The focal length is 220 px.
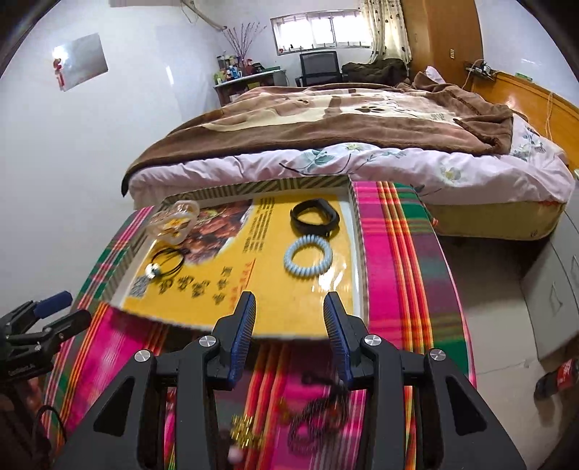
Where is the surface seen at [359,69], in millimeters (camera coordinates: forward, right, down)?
(1653, 728, -1749)

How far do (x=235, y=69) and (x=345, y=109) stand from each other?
1990mm

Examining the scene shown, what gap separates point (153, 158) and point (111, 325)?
2.276 feet

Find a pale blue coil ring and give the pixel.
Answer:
(308,257)

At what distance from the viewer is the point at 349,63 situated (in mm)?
1668

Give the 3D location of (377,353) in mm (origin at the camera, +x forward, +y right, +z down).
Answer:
(68, 32, 40)

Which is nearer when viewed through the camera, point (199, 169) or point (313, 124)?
point (199, 169)

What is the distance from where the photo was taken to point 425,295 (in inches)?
7.46

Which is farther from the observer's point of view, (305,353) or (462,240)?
(462,240)

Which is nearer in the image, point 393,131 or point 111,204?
point 393,131

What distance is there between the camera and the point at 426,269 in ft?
0.686

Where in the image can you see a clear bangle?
[174,221]

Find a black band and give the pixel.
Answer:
[314, 217]

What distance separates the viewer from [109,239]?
1.133m

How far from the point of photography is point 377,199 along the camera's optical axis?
0.304 metres

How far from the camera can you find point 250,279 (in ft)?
0.792

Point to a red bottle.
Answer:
(565, 376)

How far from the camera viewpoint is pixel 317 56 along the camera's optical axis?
1.838m

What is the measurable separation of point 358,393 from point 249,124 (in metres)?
0.958

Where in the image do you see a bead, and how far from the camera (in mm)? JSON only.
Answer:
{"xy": [165, 262], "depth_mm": 287}

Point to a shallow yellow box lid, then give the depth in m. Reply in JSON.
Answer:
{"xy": [275, 282], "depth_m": 0.233}

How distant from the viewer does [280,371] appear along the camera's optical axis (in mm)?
169
